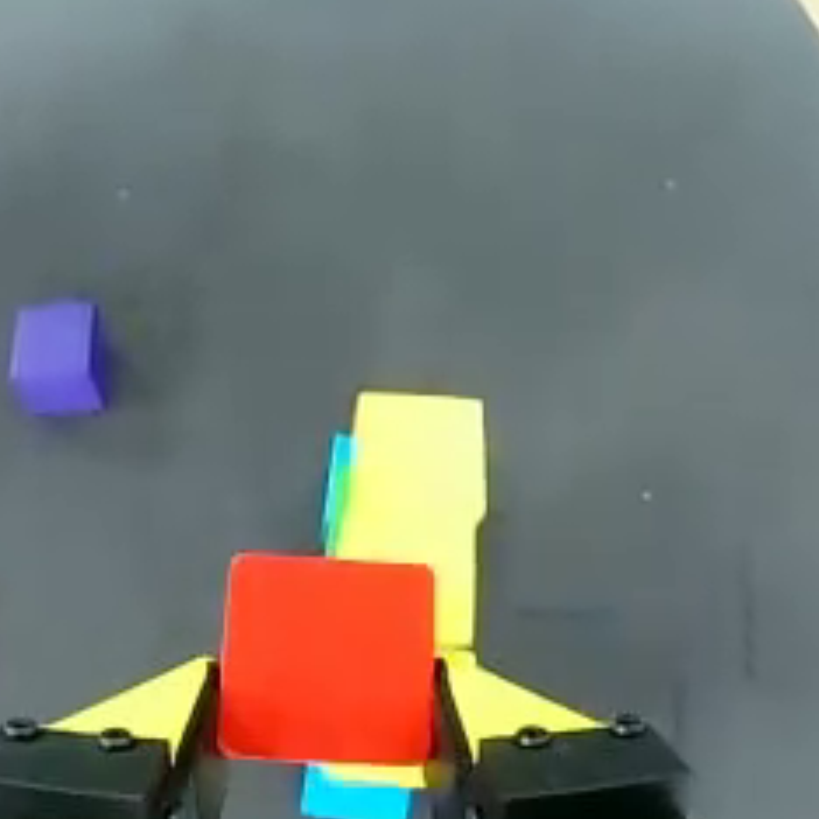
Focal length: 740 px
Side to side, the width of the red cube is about 30 mm.
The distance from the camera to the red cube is 97 mm.
